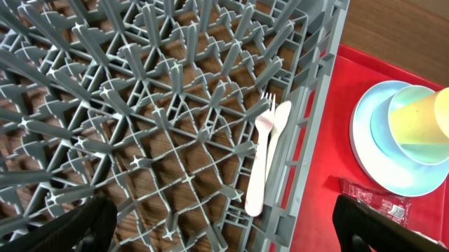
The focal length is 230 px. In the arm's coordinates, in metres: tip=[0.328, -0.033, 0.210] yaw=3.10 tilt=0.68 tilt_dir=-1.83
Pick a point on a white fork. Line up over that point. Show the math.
White fork: pixel (261, 161)
Spot straight below the gripper: (194, 184)
Offset right in the image ~ 0.081 m
Offset up in the image ~ 0.030 m
Image right, in the arm's axes = (cos(yaw), sin(yaw)) = (cos(3.10), sin(3.10)) = (-0.999, 0.042)
Image up, in the arm's axes = (-sin(yaw), cos(yaw)) = (-0.042, -0.999)
Move = offset right * image right + offset up * image up = 0.081 * (-0.999, 0.042) + 0.030 * (-0.042, -0.999) = (-0.082, -0.027) m
Target = tip + move = (0.328, -0.033) + (-0.082, -0.027) = (0.246, -0.060) m
Distance to move = sqrt((-0.082)**2 + (-0.027)**2) = 0.086 m
Lined up before the move (within 0.02 m)? 0.086 >= 0.02, so no
